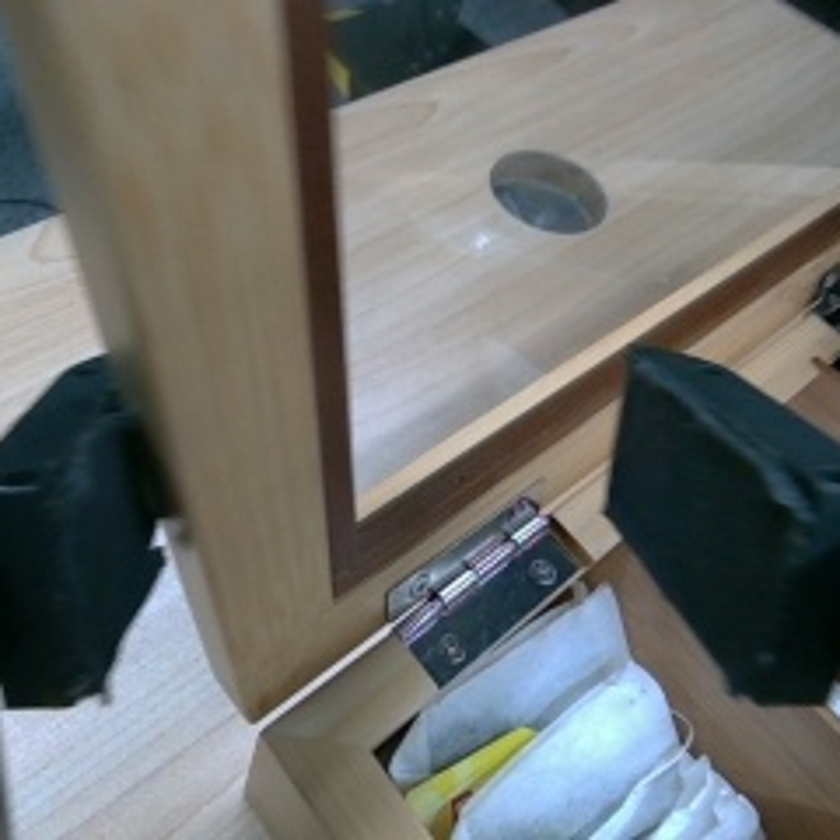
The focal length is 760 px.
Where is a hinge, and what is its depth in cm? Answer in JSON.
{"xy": [463, 603], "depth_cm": 13.2}
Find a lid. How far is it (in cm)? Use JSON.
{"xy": [383, 271], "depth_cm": 27.7}
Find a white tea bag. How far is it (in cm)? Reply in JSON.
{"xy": [568, 652], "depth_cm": 15.1}
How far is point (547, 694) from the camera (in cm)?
14.9
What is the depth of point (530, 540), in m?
0.140
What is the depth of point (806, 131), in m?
0.364
